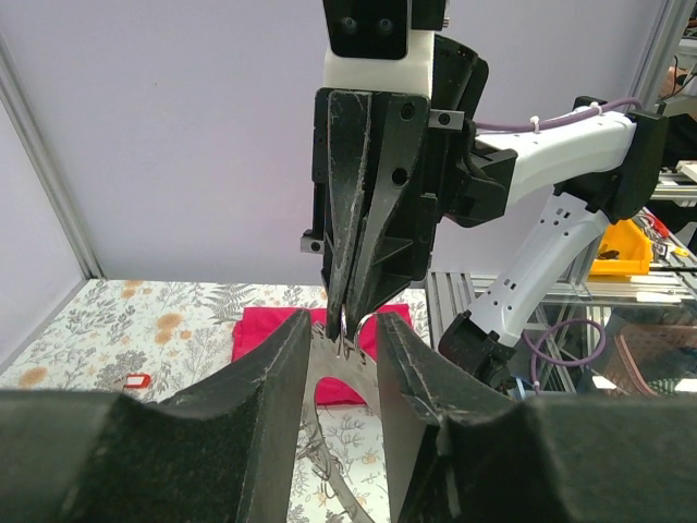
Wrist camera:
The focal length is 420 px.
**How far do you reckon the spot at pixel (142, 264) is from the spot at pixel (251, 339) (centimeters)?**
I'd say 38.0 cm.

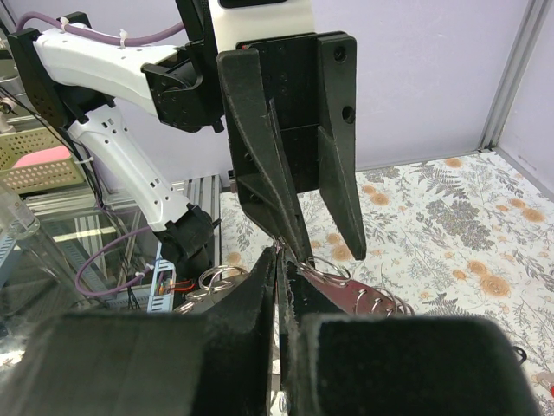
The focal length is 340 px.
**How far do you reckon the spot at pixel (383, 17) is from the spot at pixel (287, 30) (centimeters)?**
I'd say 60.4 cm.

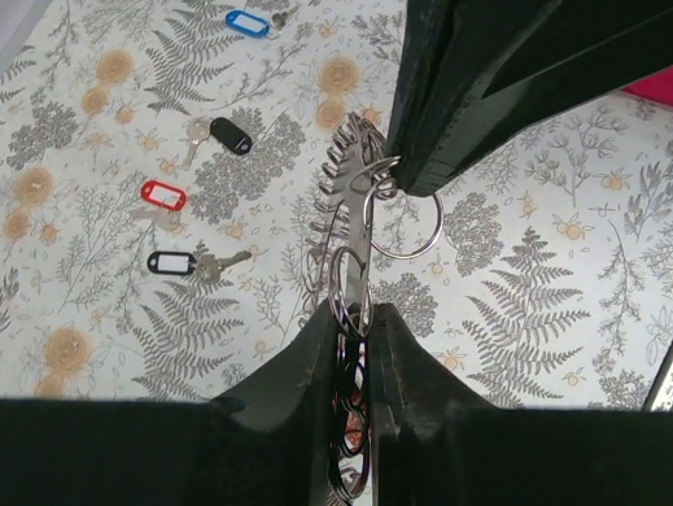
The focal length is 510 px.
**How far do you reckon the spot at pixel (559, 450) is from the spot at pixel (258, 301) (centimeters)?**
I'd say 43.9 cm.

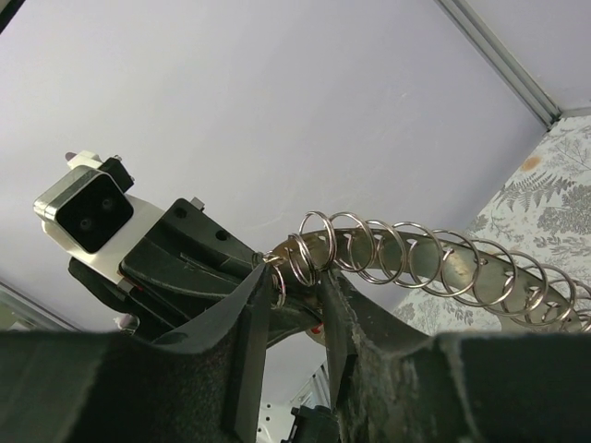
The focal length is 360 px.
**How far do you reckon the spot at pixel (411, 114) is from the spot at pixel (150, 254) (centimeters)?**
I'd say 69.1 cm.

